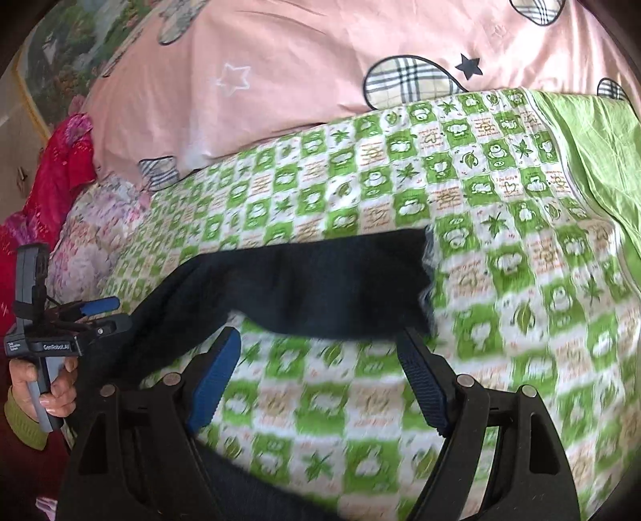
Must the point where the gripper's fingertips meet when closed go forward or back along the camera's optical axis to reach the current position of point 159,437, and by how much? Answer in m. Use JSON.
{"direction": "back", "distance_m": 0.086}

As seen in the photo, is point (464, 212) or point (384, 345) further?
point (464, 212)

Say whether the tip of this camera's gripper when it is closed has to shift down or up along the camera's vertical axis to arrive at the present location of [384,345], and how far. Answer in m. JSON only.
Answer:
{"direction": "down", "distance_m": 0.030}

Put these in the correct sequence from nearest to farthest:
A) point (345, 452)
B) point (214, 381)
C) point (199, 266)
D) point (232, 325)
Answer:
point (214, 381) < point (345, 452) < point (232, 325) < point (199, 266)

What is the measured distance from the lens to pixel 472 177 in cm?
22.6

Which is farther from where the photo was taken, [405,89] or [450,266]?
[405,89]

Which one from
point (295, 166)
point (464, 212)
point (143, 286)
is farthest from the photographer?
point (143, 286)

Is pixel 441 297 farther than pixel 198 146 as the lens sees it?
No

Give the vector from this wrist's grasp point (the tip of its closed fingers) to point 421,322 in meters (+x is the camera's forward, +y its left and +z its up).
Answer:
(0.040, -0.076, -0.007)

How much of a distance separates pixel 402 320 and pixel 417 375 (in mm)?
97

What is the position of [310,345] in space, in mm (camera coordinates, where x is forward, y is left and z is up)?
(216, 6, -73)

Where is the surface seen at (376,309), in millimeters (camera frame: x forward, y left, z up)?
(199, -49, -38)

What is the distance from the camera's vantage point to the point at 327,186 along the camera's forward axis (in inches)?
11.95

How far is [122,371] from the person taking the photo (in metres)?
0.242

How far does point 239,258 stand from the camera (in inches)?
10.92

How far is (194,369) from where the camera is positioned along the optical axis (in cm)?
7.7

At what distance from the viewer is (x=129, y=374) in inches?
9.64

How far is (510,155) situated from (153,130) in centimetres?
62.1

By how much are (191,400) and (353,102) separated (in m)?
0.390

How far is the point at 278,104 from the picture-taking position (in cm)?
32.2

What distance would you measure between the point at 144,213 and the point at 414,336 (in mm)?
671

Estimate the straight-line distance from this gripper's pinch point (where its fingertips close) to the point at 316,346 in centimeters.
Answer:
9.1

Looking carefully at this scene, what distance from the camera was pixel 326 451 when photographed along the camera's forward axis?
0.485 feet

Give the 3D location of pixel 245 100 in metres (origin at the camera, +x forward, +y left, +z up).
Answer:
(0.316, 0.115, 0.260)

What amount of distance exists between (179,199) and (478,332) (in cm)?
53.7

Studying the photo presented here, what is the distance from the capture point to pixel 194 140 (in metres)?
0.370

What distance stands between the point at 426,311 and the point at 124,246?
0.663 metres
